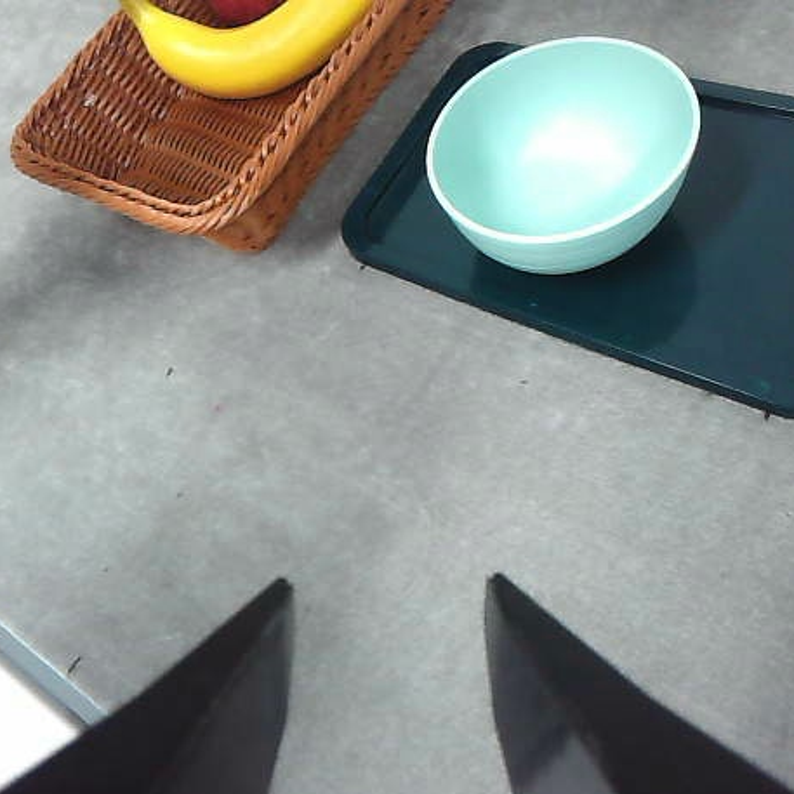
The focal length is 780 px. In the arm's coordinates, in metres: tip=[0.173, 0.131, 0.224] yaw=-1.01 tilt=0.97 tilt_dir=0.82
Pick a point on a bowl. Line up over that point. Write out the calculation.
Bowl: at (563, 155)
Spot straight below the gripper: (573, 773)
Gap right in the image ≈ 0.031 m
Gap up in the image ≈ 0.285 m
Image right, in the arm's axes = (cos(yaw), sin(yaw)) = (cos(-1.01), sin(-1.01)) = (0.532, -0.847)
Image up, in the arm's axes = (-sin(yaw), cos(yaw)) = (0.847, 0.532)
Move = gap right × image right + gap up × image up = 0.031 × (0.532, -0.847) + 0.285 × (0.847, 0.532) = (0.258, 0.125) m
Target = tip + move = (0.173, 0.131) + (0.258, 0.125) = (0.431, 0.256) m
Length of the move = √(0.258² + 0.125²) = 0.287 m
Lined up before the move (within 0.02 m)? 0.287 ≥ 0.02, so no
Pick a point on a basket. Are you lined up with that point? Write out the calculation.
Basket: at (200, 158)
Spot straight below the gripper: (573, 773)
Gap right in the image ≈ -0.190 m
Gap up in the image ≈ 0.361 m
Image right, in the arm's axes = (cos(yaw), sin(yaw)) = (cos(-1.01), sin(-1.01)) = (0.532, -0.847)
Image up, in the arm's axes = (-sin(yaw), cos(yaw)) = (0.847, 0.532)
Move = gap right × image right + gap up × image up = -0.190 × (0.532, -0.847) + 0.361 × (0.847, 0.532) = (0.205, 0.353) m
Target = tip + move = (0.173, 0.131) + (0.205, 0.353) = (0.378, 0.484) m
Length of the move = √(0.205² + 0.353²) = 0.408 m
Lined up (within 0.02 m)? 0.408 ≥ 0.02, so no
